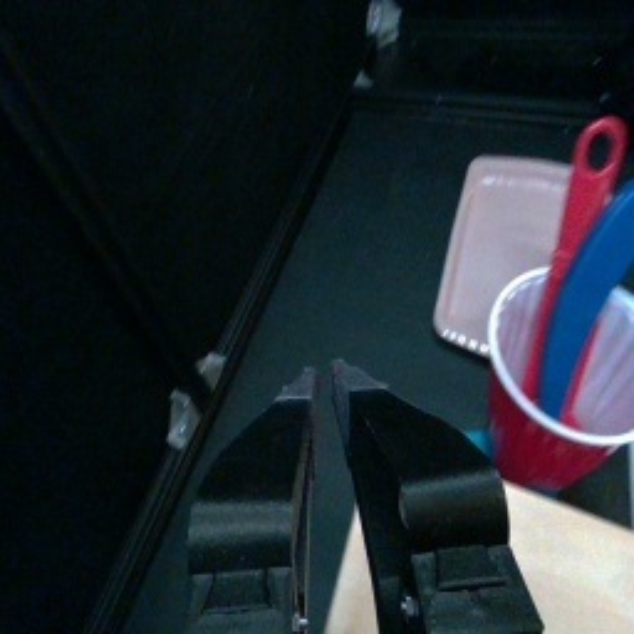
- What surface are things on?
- A dark, flat surface with black walls
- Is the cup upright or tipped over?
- The cup is standing upright.
- nearer the camera? the point at (157, 40) or the point at (471, 167)
- Looks like the point at (157, 40).
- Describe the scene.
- A black two-fingered gripper points into a dark, black-walled area. On the right, a red cup with a white inside holds red and blue utensils, with a pale pinkish tray behind it. A light tan flat item lies at the bottom.
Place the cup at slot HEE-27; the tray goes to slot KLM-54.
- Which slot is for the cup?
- Slot HEE-27
